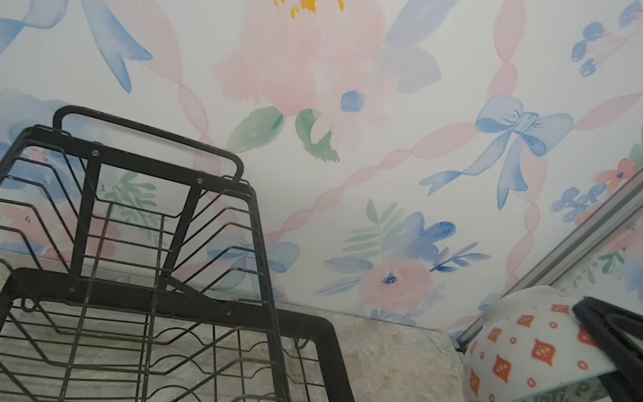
Input: Nearer to camera: the green-rimmed bowl at pixel 524,356, or the surface at 389,111?
Output: the green-rimmed bowl at pixel 524,356
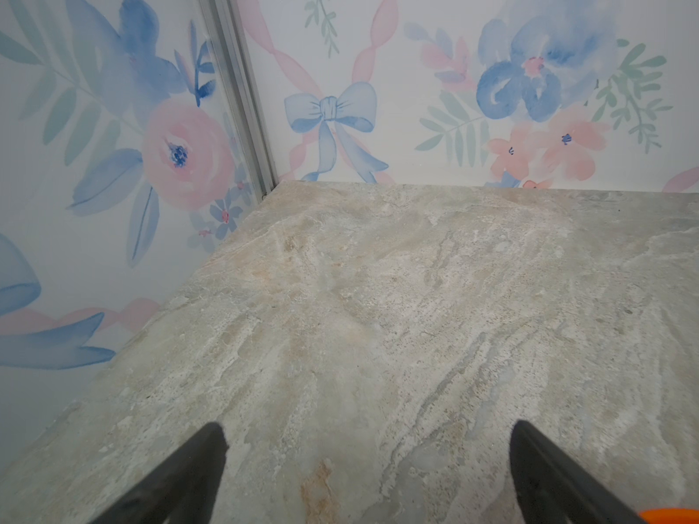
Input: Nearer to camera: the surface at 562,364, or the surface at 666,82?
Output: the surface at 562,364
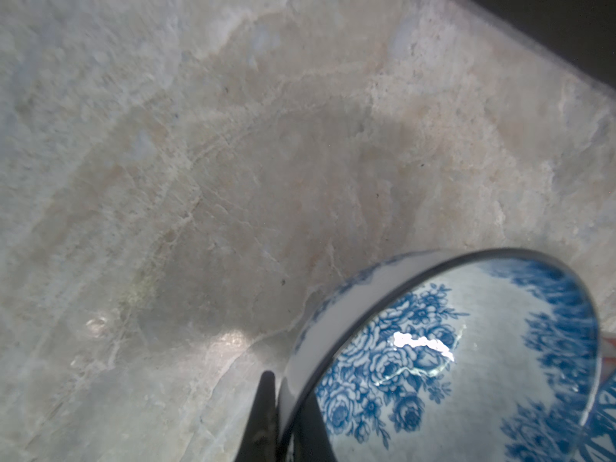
Input: Nearer to camera: the blue-floral bowl at pixel 439,360, or the surface at 175,327?
Output: the surface at 175,327
